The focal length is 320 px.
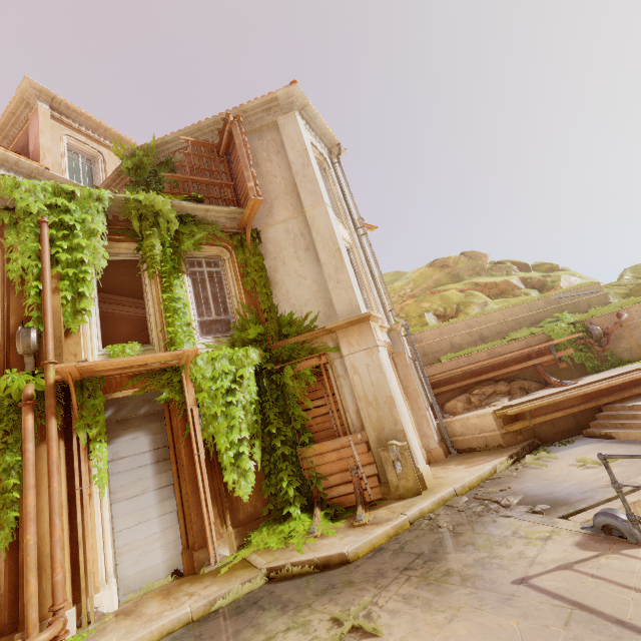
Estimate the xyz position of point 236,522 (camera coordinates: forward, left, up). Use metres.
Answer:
(7.59, 1.98, -4.78)

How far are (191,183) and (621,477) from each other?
41.6ft

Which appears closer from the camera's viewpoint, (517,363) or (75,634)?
(75,634)

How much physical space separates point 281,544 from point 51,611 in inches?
150

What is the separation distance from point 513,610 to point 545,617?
0.31m

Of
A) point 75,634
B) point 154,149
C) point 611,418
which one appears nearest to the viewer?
point 75,634

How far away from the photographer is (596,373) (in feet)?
37.8

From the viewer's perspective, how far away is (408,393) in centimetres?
1059

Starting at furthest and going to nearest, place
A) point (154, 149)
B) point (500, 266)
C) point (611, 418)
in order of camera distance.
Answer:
point (500, 266) → point (154, 149) → point (611, 418)

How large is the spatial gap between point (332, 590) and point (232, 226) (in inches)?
367

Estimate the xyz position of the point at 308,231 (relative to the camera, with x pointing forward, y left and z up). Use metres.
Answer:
(10.08, 0.36, 2.79)

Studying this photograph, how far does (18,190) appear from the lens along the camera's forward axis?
7086mm

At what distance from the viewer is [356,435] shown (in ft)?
26.9

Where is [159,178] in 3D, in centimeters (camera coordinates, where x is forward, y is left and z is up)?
(1134, 569, 501)

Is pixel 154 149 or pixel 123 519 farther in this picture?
pixel 154 149

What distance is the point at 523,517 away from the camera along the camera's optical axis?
5.30 meters

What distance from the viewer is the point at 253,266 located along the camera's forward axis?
32.8ft

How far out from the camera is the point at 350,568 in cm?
530

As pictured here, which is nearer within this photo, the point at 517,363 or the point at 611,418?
the point at 611,418

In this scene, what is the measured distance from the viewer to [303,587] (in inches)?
202

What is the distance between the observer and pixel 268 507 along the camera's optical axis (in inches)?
305

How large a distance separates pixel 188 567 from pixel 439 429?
798 centimetres

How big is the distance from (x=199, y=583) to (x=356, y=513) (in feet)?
11.0
